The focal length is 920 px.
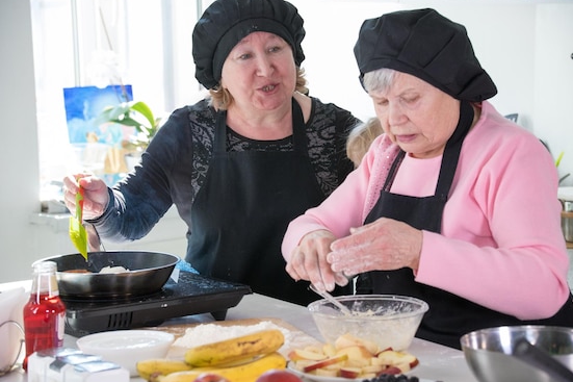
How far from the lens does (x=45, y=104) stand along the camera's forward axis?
472 cm

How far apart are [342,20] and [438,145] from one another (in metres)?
2.57

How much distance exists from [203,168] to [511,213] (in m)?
1.14

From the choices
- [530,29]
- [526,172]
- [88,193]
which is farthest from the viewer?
[530,29]

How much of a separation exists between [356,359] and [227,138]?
4.11ft

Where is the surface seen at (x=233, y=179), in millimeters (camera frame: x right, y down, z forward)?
(-158, -34, 2751)

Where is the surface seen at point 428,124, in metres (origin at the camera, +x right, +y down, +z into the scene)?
(0.32, -0.15, 2.06)

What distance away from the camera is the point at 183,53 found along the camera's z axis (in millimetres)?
5140

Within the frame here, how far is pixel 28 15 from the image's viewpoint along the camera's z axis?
4.11 m

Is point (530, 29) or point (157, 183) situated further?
point (530, 29)

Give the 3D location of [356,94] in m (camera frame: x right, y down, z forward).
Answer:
(0.34, -0.48, 4.55)

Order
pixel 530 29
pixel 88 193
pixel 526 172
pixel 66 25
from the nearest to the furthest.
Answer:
pixel 526 172
pixel 88 193
pixel 530 29
pixel 66 25

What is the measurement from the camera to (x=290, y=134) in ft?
9.15

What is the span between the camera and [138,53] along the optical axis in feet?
16.5

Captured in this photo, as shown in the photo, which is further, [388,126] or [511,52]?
[511,52]

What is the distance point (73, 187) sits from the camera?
2492mm

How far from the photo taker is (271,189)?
272 cm

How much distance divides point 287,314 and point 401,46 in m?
0.71

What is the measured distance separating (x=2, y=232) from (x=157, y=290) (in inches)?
85.2

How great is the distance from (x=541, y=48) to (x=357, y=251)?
6.60 feet

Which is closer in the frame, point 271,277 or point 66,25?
point 271,277

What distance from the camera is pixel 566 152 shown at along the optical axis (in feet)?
11.7

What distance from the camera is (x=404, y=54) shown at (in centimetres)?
201
